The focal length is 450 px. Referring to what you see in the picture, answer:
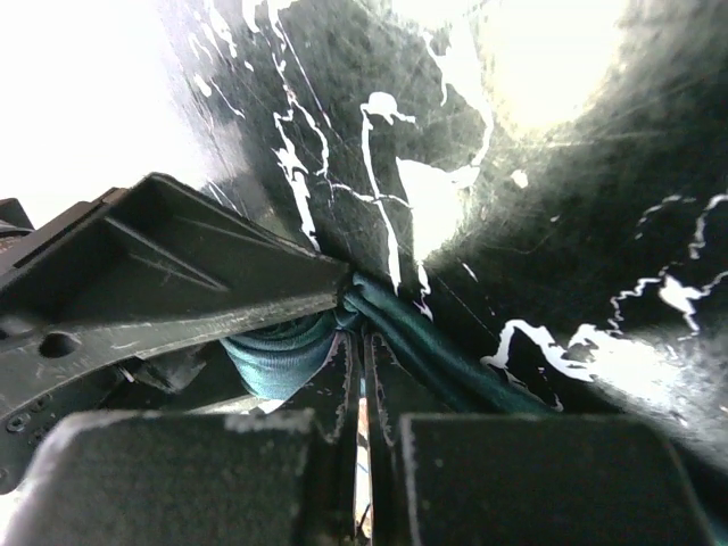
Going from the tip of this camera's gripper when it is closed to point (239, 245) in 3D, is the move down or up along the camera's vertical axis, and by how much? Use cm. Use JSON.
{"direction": "up", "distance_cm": 3.0}

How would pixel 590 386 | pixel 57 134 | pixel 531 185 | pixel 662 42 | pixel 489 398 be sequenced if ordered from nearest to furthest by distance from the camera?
pixel 662 42
pixel 531 185
pixel 590 386
pixel 489 398
pixel 57 134

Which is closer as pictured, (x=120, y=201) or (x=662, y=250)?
(x=662, y=250)

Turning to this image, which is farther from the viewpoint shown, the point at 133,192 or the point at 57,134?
the point at 57,134

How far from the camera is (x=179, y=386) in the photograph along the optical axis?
0.163 metres

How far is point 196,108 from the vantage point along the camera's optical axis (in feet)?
0.460

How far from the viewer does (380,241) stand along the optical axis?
0.374ft

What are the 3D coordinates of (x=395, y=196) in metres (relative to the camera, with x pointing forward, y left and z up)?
(0.096, -0.006, 0.018)

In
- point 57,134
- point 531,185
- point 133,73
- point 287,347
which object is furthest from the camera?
point 57,134

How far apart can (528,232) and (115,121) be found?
0.226 meters

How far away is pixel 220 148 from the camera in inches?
5.86

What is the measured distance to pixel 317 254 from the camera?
0.140 meters

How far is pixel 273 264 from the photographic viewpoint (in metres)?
0.137

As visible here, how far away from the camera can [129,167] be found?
0.896 ft

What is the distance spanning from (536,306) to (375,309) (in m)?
0.055

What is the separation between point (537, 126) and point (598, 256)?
2.3 cm

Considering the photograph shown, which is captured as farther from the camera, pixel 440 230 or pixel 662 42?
pixel 440 230

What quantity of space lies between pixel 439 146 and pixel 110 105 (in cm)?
19.6

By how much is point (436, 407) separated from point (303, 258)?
7.0 cm

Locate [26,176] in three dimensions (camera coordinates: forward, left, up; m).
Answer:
(0.673, 0.523, 0.154)

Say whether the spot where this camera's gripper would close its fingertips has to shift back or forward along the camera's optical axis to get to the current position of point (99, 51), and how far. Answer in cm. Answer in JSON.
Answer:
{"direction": "forward", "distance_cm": 2.1}

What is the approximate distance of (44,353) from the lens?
11.6cm

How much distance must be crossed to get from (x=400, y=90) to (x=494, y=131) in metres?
0.018

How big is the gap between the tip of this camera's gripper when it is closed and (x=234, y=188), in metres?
0.072

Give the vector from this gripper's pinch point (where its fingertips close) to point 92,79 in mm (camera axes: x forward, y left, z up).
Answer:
(51, 124, 110)

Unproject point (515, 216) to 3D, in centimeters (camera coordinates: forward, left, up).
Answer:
(7.6, -2.5, 1.0)

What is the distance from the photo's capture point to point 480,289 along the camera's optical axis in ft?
0.318
